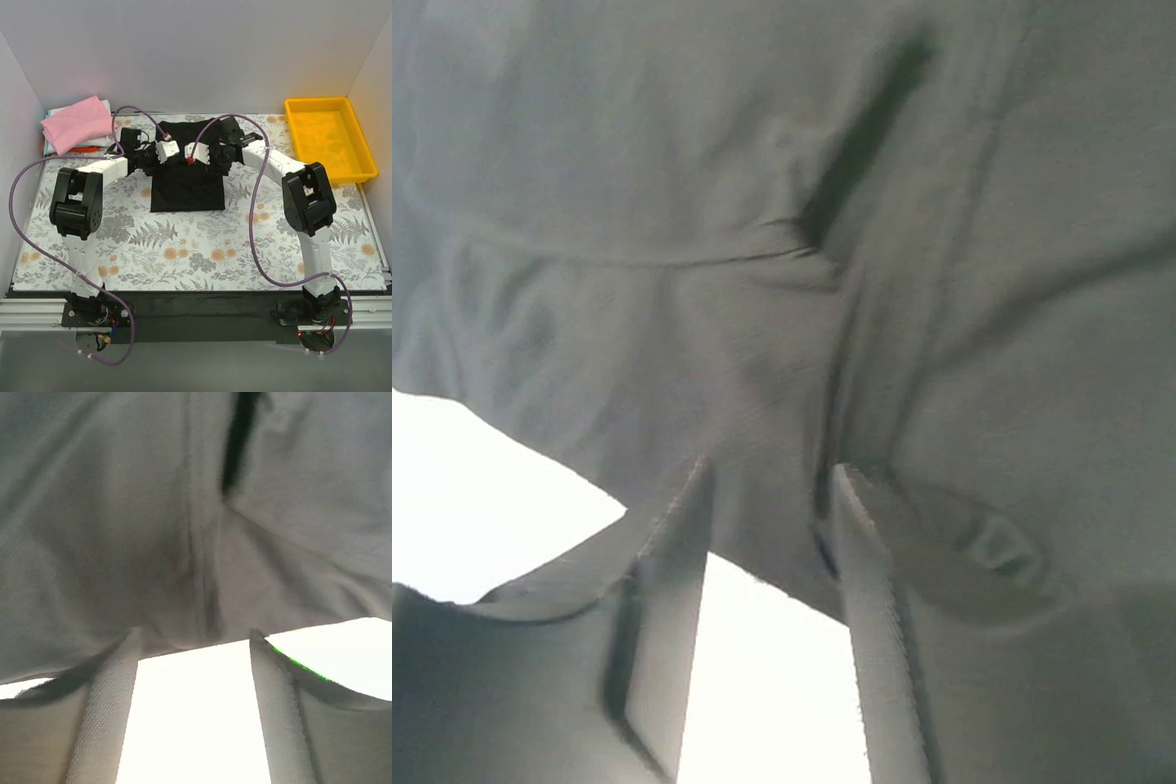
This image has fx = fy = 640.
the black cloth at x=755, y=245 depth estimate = 7.4 inches
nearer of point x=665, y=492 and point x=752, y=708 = point x=665, y=492
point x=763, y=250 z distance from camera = 7.4 inches
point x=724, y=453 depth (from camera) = 7.6 inches
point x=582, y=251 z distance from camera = 8.3 inches
